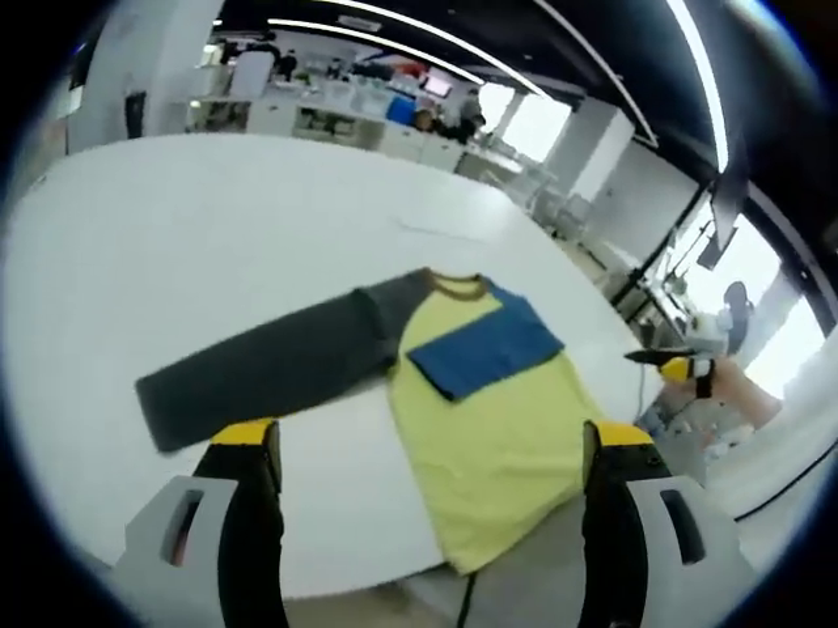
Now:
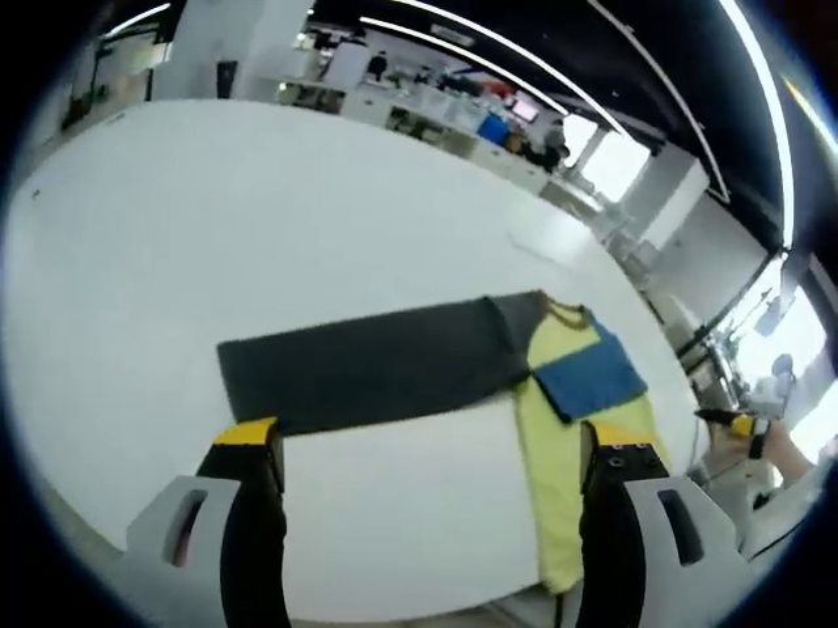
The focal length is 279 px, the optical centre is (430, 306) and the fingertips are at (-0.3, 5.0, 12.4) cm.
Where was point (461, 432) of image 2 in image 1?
[337, 422]
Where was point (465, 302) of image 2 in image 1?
[339, 298]
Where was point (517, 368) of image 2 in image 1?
[384, 353]
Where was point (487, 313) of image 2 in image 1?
[358, 304]
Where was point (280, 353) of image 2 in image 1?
[180, 380]
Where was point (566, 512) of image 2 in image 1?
[461, 490]
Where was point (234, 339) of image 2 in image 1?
[148, 374]
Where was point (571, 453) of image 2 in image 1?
[461, 429]
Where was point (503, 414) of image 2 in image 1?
[376, 399]
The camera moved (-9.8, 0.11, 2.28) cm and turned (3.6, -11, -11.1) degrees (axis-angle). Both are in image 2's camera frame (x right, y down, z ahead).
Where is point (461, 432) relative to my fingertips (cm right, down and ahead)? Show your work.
Same point in image 1: (337, 422)
Lens distortion: too large to triangulate
Estimated depth ~ 22.9 cm
Right of the camera ~ 2.8 cm
Down from the camera ~ 11.2 cm
From the fingertips = (right, down, depth) - fingertips = (2.8, 11.2, 22.9) - (-0.3, 5.0, 12.4) = (3.1, 6.2, 10.5) cm
Between the fingers? no
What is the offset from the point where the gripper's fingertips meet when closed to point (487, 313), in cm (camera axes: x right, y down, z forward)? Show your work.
Same point in image 1: (358, 304)
Lens distortion: small
Without the rotation = (358, 304) rotated by (-3.6, 11, 11.1) degrees = (413, 313)
Disparity in x = 413 - 487 = -74 px
Pixels from centre = 413 - 430 = -17 px
Depth = (focal length * move right - pixels from centre * move ahead) / disparity = (279 * (-9.8) - (-17) * 2.28) / (-74) = (-2734.2 - (-38.76)) / (-74) = -2695.44 / (-74) = 36.4 cm
Right of the camera ~ 7.6 cm
Down from the camera ~ 0.9 cm
From the fingertips = (right, down, depth) - fingertips = (7.6, 0.9, 36.4) - (-0.3, 5.0, 12.4) = (7.9, -4.1, 24.0) cm
Between the fingers? no
